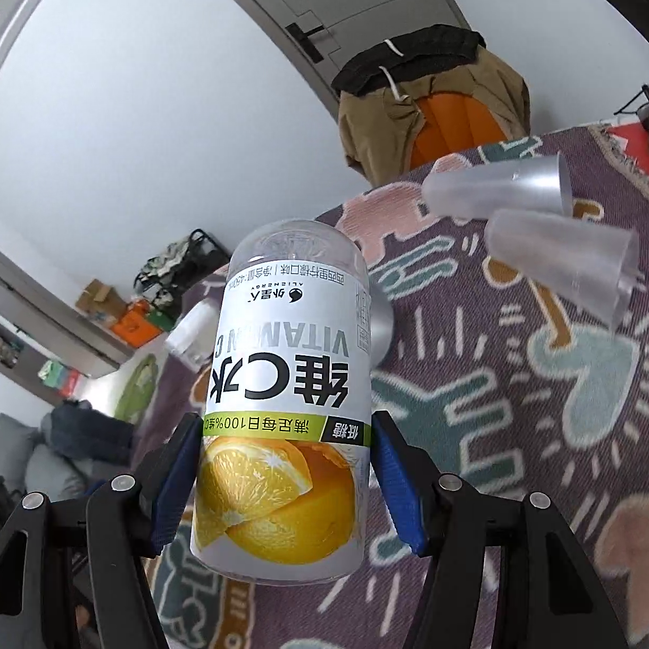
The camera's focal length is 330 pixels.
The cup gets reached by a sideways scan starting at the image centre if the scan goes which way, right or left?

right

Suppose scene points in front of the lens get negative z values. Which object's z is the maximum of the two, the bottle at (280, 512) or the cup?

the bottle

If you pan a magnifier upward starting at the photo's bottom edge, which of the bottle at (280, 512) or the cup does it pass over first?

the bottle

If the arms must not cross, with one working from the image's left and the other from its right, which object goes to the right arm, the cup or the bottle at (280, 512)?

the cup

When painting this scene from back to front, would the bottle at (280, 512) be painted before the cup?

no

